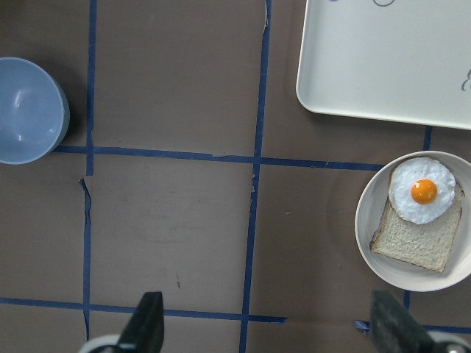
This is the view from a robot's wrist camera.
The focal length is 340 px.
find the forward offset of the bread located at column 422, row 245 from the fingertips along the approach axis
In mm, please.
The approach-axis offset between the TCP and the bread located at column 422, row 245 is 317 millimetres.

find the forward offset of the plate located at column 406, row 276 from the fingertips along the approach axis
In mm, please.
The approach-axis offset between the TCP and the plate located at column 406, row 276 is 319 millimetres.

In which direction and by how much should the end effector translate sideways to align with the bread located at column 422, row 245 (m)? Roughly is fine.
The side offset from the fingertips to the bread located at column 422, row 245 works out to 0.25 metres right.

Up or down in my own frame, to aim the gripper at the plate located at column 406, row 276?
In the end effector's frame, pointing straight at the plate located at column 406, row 276 requires the gripper to move down.

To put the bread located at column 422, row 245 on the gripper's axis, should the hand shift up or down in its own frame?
To aim directly at the bread located at column 422, row 245, the end effector must shift, in its own frame, down.

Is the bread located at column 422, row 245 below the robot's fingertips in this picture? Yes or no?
No.

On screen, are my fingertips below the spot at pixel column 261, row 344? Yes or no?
No.

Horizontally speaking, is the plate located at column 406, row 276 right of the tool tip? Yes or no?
yes

